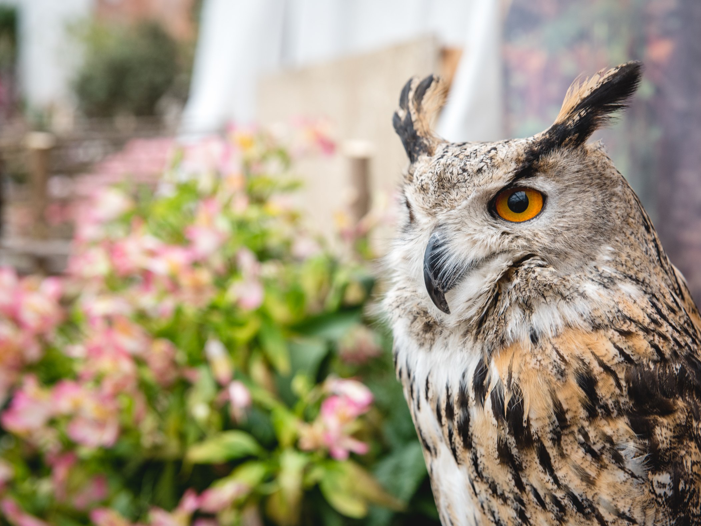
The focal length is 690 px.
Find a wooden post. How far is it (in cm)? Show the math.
Location: (39, 177)
Endpoints: (39, 132), (39, 238)
Span in pixels = 238 - 132 = 106 px
True span ≈ 49.2 cm
Depth = focal length × true span / span in pixels = 690 × 49.2 / 106 = 320.3 cm
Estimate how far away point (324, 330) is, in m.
1.451
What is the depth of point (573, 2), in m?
1.470
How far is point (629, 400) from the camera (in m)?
0.759
